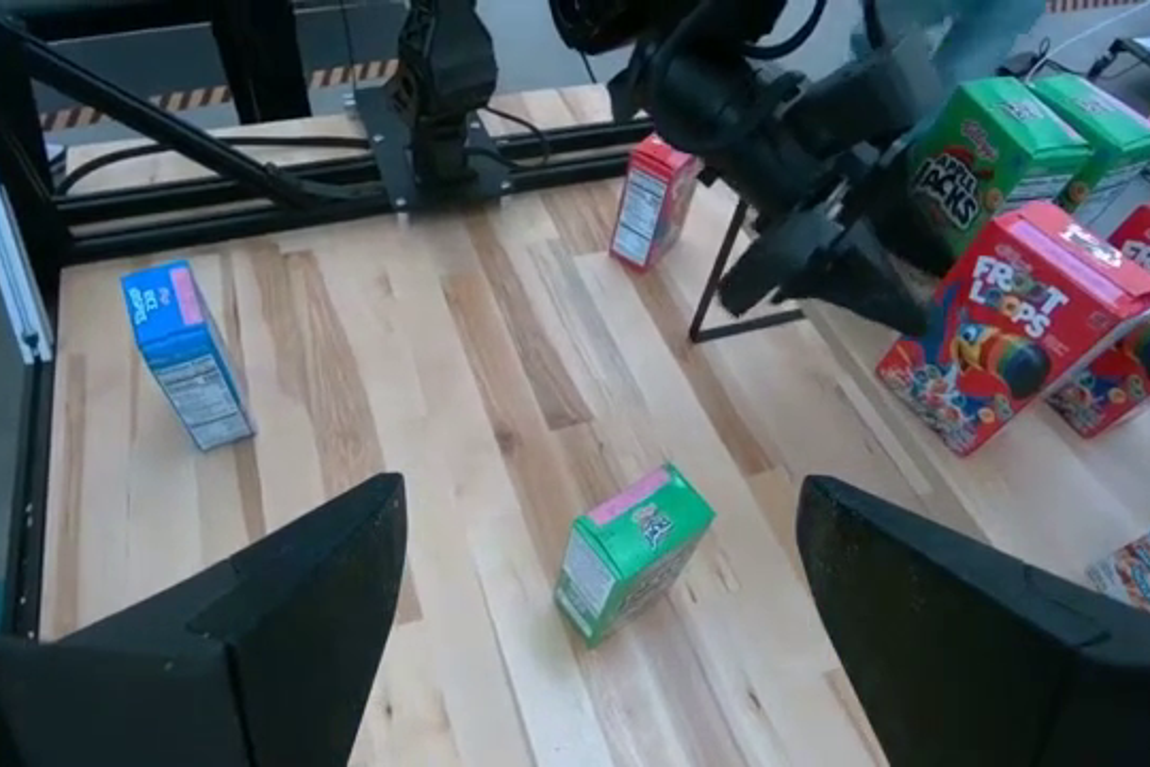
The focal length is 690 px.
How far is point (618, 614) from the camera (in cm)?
42.7
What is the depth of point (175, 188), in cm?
66.5
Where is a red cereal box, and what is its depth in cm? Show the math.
Location: (1023, 329)
Endpoints: (921, 419), (1099, 241)
Span in the image = sqrt((1099 - 921)**2 + (419 - 241)**2) = 252 px
Actual span ~ 12.7 cm
Distance from the camera = focal length * actual span / span in the image = 690 * 12.7 / 252 = 34.8 cm
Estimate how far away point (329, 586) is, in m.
0.076
